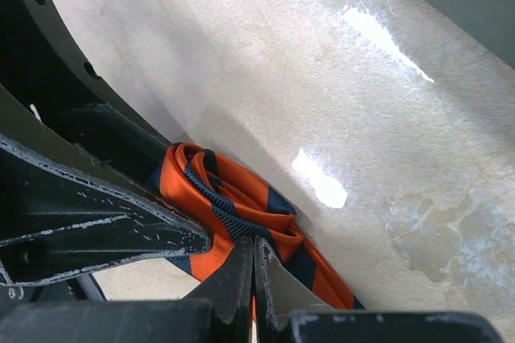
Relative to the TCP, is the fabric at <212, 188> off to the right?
no
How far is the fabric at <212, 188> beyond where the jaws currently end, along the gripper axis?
14 mm
